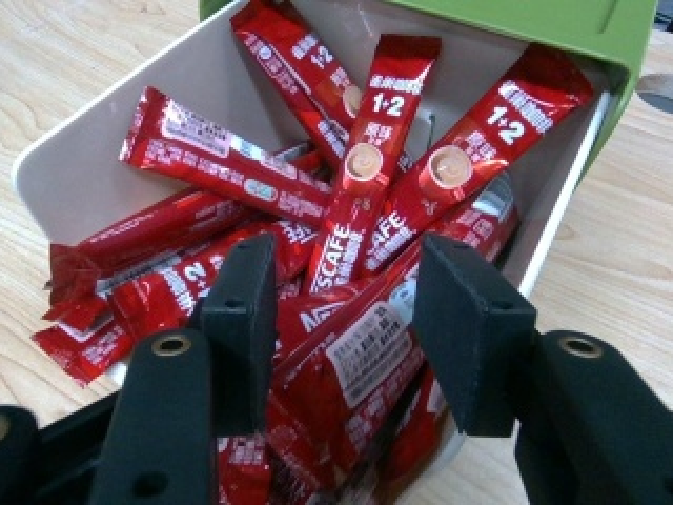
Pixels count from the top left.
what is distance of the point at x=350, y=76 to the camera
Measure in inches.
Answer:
7.7 inches
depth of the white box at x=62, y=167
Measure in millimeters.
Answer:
133 millimeters
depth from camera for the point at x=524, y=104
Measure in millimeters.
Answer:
151 millimeters
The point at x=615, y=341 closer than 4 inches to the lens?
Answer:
no
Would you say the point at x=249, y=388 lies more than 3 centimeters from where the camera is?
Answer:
yes
